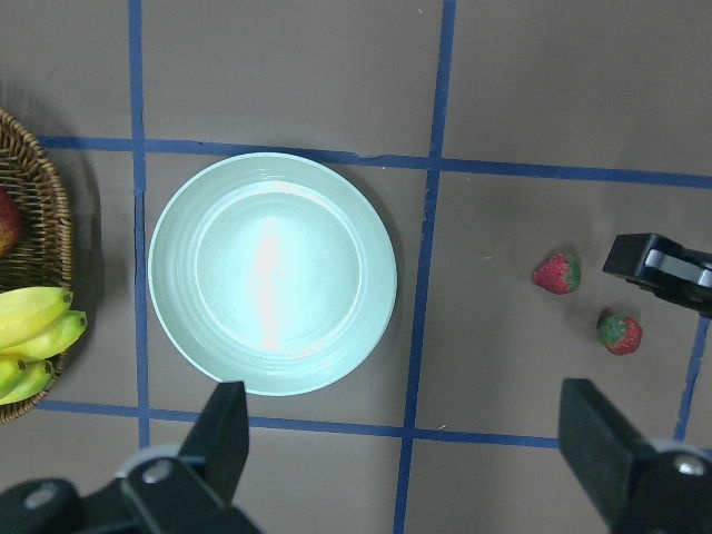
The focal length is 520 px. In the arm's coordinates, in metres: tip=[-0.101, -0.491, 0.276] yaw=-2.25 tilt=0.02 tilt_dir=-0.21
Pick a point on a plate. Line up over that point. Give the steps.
Plate: at (273, 277)
Where the gripper would land: (389, 253)
Error right in the image ≈ -0.097 m
Error up in the image ≈ -0.022 m
Image right, in the arm's axes = (cos(yaw), sin(yaw)) = (cos(-2.25), sin(-2.25)) = (-0.628, -0.778)
Image up, in the arm's axes = (-sin(yaw), cos(yaw)) = (0.778, -0.628)
Move = error right * image right + error up * image up = -0.097 * (-0.628, -0.778) + (-0.022) * (0.778, -0.628) = (0.044, 0.089) m
New position = tip + move = (-0.101, -0.491) + (0.044, 0.089) = (-0.057, -0.402) m
Length of the move = sqrt(0.044^2 + 0.089^2) = 0.099 m
Lined up to begin with (within 0.02 m)? 0.099 >= 0.02, so no
